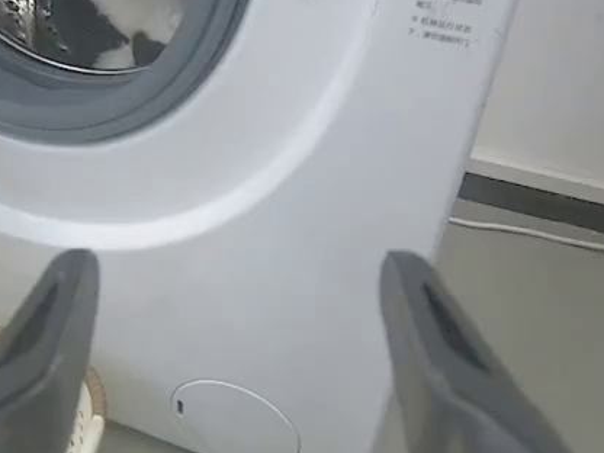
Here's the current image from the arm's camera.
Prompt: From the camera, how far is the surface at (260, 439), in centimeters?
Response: 58.5 centimetres

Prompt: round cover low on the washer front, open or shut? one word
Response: Shut

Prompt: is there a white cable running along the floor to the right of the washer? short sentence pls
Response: Yes, a white cable runs along the floor there.

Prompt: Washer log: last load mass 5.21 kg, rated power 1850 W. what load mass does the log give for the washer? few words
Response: 5.21 kg

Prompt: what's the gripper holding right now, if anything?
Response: Nothing

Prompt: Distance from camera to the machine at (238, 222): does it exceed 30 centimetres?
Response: yes

